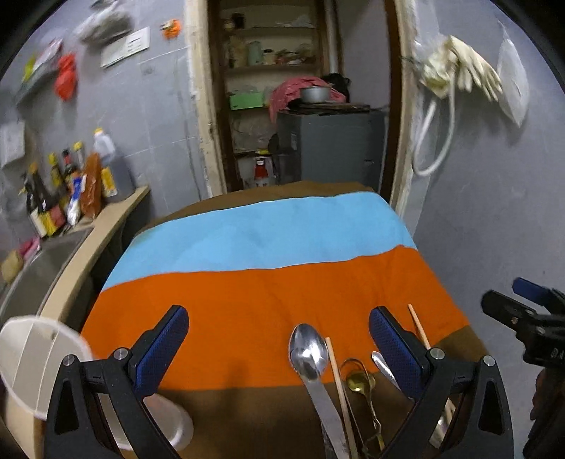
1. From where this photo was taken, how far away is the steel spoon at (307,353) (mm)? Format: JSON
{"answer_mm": 184}
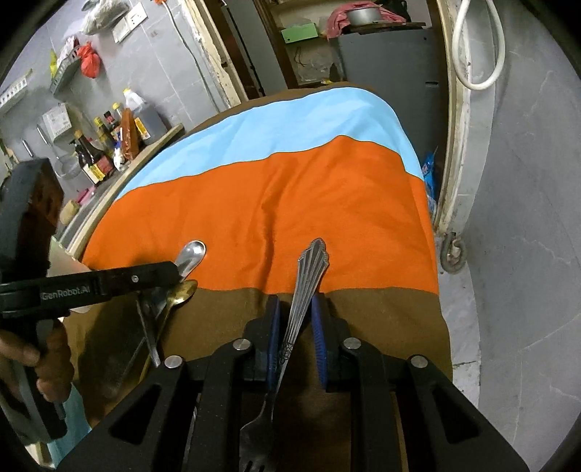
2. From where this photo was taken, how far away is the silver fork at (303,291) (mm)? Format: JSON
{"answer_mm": 118}
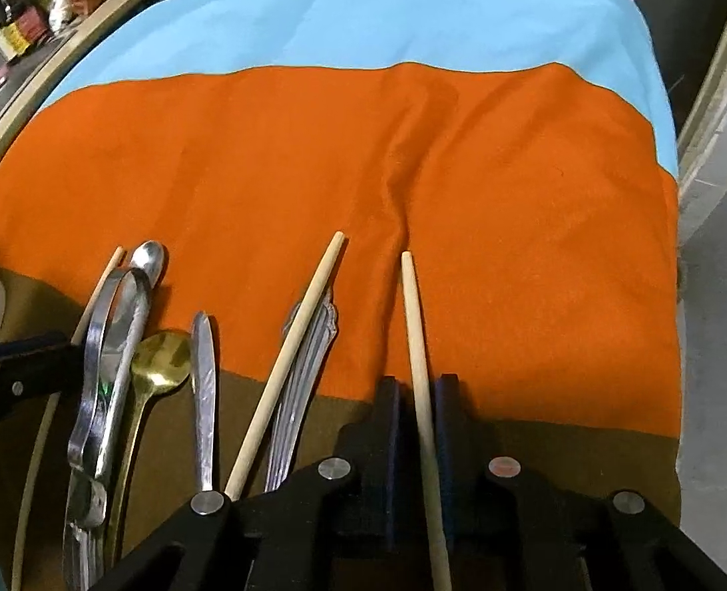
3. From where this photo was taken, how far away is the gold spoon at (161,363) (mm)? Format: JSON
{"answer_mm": 138}
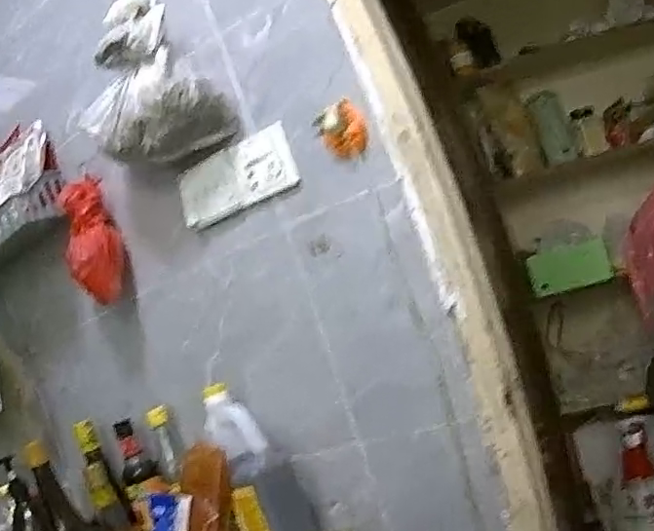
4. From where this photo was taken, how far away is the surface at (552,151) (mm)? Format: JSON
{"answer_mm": 1860}
